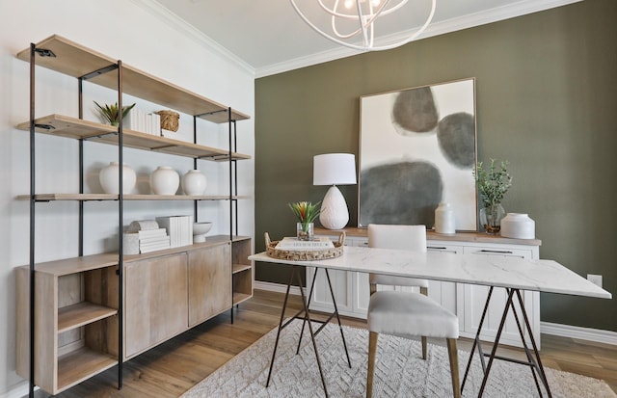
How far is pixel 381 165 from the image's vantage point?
9.81 feet

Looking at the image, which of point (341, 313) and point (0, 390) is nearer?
point (0, 390)

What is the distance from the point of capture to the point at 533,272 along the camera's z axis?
4.34 feet

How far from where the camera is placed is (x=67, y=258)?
191 cm

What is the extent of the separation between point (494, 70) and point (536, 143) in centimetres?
75

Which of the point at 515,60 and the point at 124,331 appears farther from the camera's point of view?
the point at 515,60

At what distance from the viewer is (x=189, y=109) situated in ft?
8.84

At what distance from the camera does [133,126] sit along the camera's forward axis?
6.67ft

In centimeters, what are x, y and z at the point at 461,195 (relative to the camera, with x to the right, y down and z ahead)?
(140, -4, 267)

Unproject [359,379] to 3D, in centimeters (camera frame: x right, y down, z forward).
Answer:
(32, 113, 183)

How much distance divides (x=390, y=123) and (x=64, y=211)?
2.78 m

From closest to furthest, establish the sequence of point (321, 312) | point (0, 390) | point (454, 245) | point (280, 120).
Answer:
point (0, 390), point (454, 245), point (321, 312), point (280, 120)

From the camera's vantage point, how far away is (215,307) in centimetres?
253

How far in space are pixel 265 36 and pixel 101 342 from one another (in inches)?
116

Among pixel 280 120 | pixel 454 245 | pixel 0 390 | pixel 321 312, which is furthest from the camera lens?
pixel 280 120

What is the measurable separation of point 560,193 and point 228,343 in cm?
297

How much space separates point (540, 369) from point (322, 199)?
232 centimetres

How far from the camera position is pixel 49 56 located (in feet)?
5.53

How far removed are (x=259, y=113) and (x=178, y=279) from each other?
2357mm

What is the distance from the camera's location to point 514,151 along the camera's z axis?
2.56 meters

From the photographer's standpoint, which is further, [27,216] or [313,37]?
[313,37]

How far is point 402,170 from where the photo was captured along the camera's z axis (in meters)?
2.89

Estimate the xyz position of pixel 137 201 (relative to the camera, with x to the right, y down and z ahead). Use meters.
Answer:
(-1.39, 0.02, 2.37)
